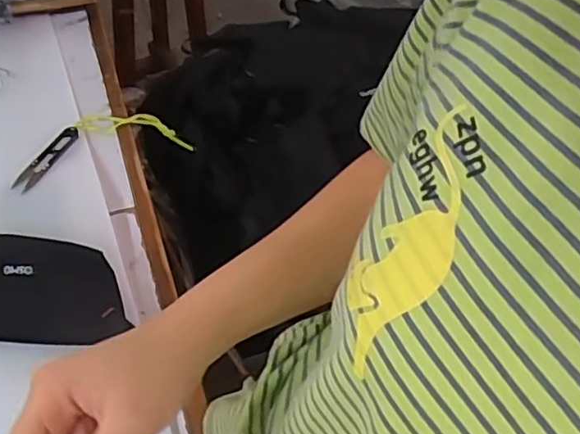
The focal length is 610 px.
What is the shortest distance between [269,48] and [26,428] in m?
0.754

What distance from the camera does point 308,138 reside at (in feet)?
2.714

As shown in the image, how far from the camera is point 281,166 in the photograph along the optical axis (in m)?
0.828

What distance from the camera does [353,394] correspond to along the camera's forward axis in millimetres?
251

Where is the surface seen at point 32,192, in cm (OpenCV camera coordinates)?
(-27.0, -2.5, 61.1)

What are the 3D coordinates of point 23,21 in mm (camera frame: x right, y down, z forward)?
(-343, -252, 732)

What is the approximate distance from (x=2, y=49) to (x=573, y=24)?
684 mm

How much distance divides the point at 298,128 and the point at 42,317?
44.1cm

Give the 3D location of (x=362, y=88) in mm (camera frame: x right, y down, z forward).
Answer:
(97, -176, 837)

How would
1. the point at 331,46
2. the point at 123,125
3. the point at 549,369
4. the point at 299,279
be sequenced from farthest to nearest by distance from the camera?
the point at 331,46 → the point at 123,125 → the point at 299,279 → the point at 549,369

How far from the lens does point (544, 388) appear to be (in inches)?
7.87

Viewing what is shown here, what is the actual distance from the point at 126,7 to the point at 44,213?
0.660 m

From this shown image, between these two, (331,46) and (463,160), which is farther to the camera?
(331,46)

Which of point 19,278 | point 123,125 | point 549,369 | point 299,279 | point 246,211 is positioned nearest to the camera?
point 549,369

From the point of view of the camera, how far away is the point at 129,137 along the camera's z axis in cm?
69.5

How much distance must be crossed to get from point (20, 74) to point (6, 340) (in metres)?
0.352

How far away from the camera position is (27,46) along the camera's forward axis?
724 millimetres

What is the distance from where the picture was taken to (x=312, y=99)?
2.834 feet

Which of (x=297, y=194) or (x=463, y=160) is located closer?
(x=463, y=160)

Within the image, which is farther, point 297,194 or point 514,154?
point 297,194

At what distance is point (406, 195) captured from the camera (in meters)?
0.246

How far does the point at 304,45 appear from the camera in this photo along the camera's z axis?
0.905 metres

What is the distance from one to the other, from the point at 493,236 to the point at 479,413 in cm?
5.8
